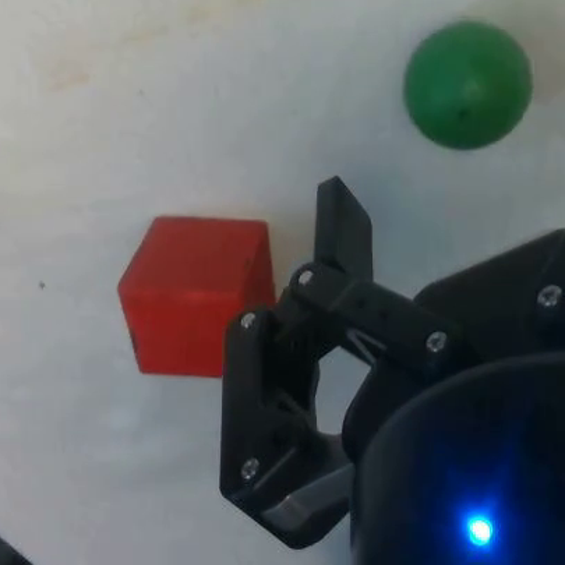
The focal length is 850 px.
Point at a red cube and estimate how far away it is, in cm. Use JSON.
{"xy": [200, 271], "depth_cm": 34.0}
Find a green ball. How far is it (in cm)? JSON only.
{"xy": [469, 77], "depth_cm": 27.4}
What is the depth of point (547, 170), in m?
0.337
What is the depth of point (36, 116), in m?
0.348
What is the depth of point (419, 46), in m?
0.294
